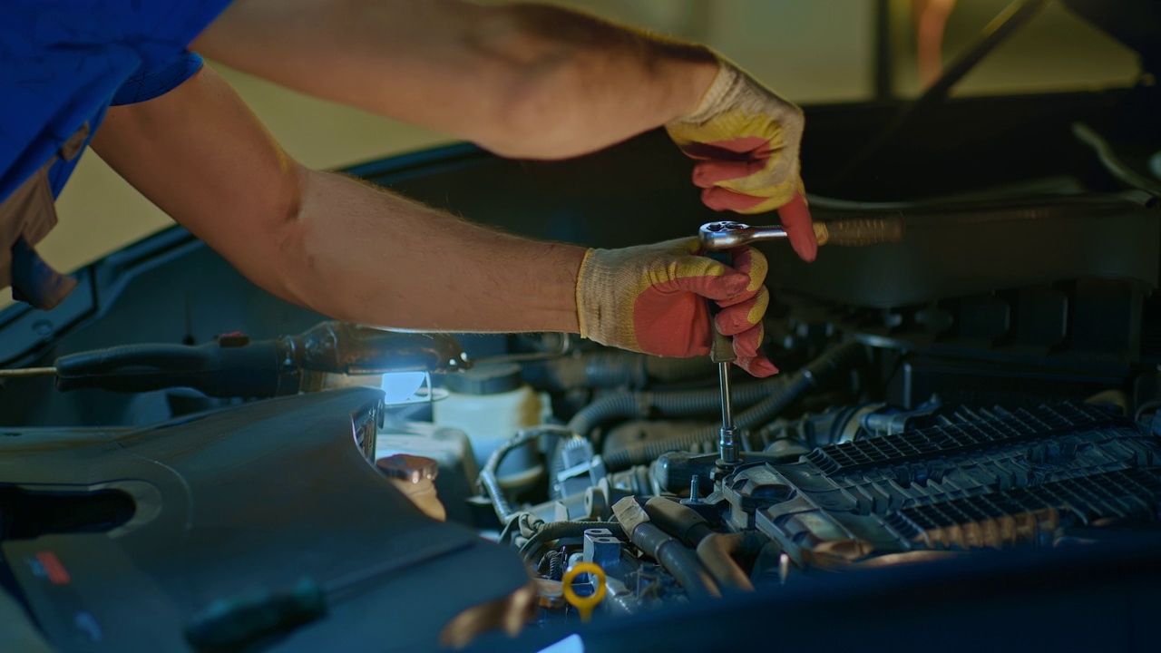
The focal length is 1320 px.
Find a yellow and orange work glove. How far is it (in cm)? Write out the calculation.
Location: (749, 152)
Edges: (709, 85), (809, 259)
Size in the image = √((809 − 709)² + (259 − 85)²) = 201 px
Actual size ≈ 17.0 cm
Distance from the camera = focal length × actual size / size in the image = 1320 × 17.0 / 201 = 111.6 cm
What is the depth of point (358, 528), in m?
0.910
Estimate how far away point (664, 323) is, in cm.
119.2
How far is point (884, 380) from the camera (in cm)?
142.0
